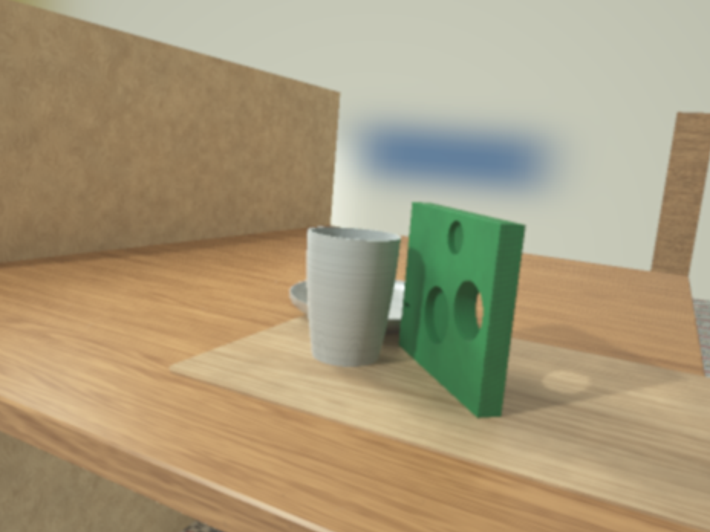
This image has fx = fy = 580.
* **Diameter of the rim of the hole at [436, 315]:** 0.051 m
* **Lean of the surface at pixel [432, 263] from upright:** 0°
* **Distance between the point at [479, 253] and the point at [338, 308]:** 0.138 m
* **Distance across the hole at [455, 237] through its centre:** 0.029 m
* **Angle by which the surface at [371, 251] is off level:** 89°
